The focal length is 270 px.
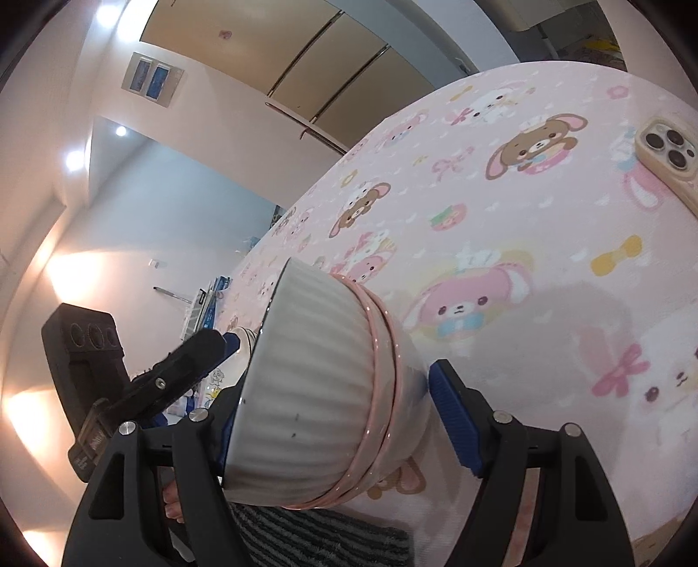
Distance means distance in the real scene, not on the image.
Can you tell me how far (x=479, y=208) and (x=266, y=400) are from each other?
0.173m

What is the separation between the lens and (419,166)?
0.241 metres

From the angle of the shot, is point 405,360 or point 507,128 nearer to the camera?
point 405,360

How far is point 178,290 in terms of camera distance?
234.1 centimetres

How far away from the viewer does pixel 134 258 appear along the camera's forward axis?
208.2cm

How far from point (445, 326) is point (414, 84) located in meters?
1.170

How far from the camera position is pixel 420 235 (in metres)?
0.202

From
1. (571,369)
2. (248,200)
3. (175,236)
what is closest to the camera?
(571,369)

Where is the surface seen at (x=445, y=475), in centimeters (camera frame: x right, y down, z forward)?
(5.1, 9.6, 10.9)

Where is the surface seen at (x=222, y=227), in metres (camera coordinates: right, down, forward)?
(-1.527, -0.774, 2.962)

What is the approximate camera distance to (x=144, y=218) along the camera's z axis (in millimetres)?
2279

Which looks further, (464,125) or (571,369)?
(464,125)

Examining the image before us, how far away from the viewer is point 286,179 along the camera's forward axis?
6.037ft

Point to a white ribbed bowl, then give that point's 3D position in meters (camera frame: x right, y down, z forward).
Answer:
(313, 392), at (-0.010, 0.029, 0.072)

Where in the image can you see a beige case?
(667, 152)

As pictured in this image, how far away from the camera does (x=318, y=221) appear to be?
1.262ft

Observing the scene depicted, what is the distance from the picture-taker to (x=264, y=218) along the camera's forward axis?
137.02 inches

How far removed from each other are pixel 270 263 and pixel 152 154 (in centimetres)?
360.2

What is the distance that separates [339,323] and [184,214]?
3339mm

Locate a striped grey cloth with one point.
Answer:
(313, 541)
